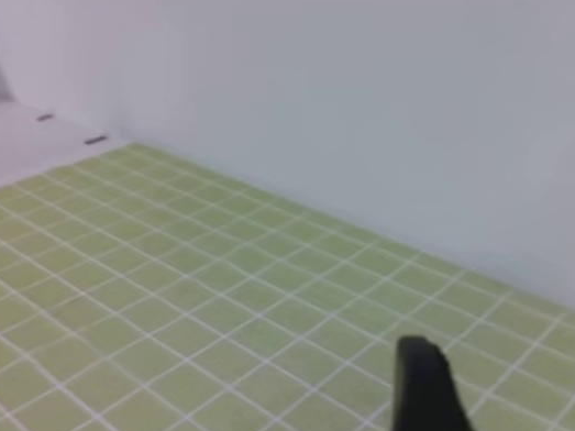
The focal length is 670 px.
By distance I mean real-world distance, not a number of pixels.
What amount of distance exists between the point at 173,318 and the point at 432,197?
26.6 centimetres

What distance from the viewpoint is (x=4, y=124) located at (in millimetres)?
1068

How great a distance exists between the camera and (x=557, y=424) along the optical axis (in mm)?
446

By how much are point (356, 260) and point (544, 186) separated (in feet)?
0.599

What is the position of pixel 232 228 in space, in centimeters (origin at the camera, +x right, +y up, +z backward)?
(-5.8, -1.3, -70.5)

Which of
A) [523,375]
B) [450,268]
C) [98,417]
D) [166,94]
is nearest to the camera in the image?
[98,417]

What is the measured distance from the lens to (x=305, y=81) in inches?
27.30

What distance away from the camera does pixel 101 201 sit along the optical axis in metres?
0.768

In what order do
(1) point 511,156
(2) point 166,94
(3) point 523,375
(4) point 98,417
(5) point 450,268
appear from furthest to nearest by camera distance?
(2) point 166,94 → (5) point 450,268 → (1) point 511,156 → (3) point 523,375 → (4) point 98,417

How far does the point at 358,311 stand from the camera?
564 millimetres

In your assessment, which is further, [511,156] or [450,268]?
[450,268]

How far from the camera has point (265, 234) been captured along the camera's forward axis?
0.691 metres

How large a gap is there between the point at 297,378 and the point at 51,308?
23.1 cm

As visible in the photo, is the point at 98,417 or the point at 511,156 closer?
the point at 98,417

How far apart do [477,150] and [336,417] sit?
269 mm

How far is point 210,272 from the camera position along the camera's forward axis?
2.045 feet

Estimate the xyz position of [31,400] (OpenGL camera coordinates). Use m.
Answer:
(-0.180, -0.130, -0.469)

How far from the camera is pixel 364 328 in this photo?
1.781 feet

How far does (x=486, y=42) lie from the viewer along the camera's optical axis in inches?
21.37

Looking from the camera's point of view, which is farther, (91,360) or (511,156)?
(511,156)

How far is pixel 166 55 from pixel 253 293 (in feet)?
1.264

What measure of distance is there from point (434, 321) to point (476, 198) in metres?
0.124

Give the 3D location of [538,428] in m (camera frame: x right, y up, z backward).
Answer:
(0.167, -0.142, -0.442)
